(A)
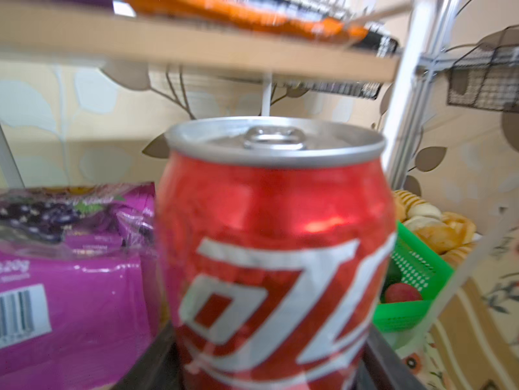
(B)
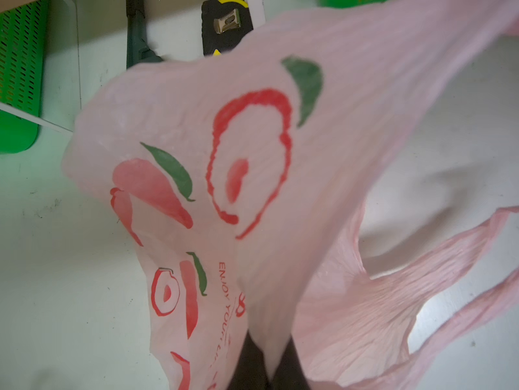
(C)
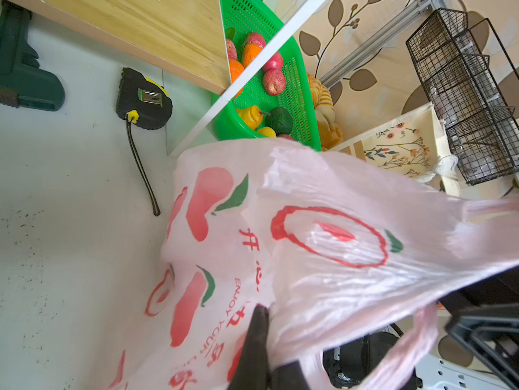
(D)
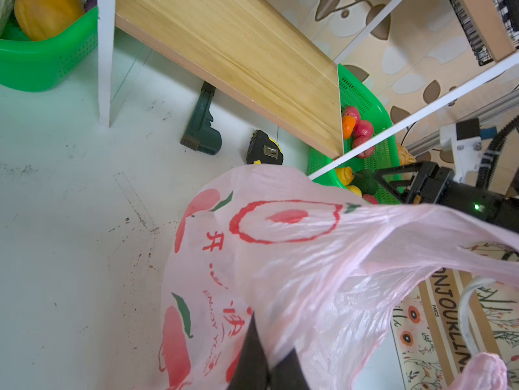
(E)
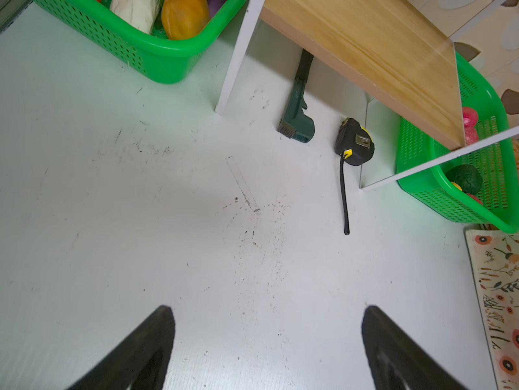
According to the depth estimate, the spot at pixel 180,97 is 32.1 cm from the camera.
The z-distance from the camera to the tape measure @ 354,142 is 37.9 cm.
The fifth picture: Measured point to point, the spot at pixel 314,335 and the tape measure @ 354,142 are 29.7 cm apart.
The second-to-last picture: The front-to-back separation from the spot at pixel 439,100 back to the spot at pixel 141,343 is 4.7 cm.
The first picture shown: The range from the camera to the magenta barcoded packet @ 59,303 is 11.6 cm.
